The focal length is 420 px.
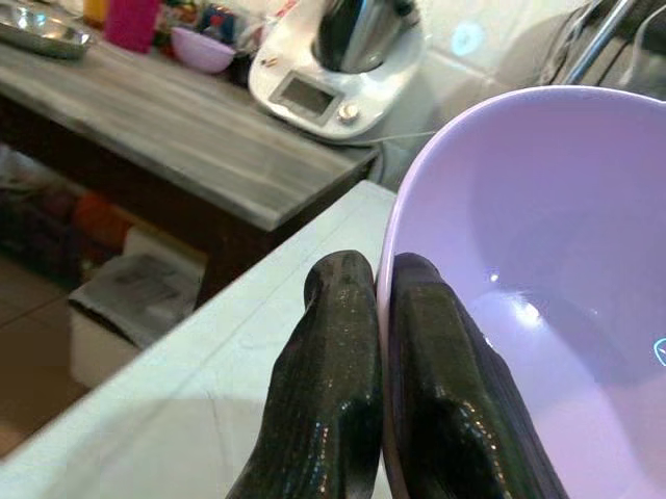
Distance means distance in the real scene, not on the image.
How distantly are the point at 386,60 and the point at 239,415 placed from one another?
75.6 centimetres

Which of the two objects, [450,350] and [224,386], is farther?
[224,386]

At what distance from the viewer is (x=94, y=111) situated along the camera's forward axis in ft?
1.566

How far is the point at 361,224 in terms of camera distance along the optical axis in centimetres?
51.9

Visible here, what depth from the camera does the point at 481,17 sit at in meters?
0.899

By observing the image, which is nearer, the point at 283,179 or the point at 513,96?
the point at 513,96

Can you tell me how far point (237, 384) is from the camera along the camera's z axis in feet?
0.718

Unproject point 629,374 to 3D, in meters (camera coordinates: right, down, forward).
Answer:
(0.097, 0.044, 0.136)

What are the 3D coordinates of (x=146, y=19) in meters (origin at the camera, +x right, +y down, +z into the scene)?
(-0.363, -0.434, 0.819)

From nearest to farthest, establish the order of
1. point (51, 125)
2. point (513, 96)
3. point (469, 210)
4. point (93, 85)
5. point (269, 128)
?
1. point (513, 96)
2. point (469, 210)
3. point (51, 125)
4. point (93, 85)
5. point (269, 128)

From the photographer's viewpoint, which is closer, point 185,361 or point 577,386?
point 577,386

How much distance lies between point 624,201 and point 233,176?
40.2 centimetres

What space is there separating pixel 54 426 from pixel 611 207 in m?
0.218

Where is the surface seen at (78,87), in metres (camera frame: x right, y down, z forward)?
(-0.318, -0.193, 0.526)

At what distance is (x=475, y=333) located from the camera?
6.7cm

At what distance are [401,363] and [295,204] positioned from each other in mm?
412

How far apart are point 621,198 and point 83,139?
493 mm

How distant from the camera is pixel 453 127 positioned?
0.095m

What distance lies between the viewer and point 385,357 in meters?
0.074

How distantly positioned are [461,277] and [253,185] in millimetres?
371

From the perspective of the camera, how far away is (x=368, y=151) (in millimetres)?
871

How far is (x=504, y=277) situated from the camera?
0.140 m

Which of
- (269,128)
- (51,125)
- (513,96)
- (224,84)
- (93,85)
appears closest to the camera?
(513,96)
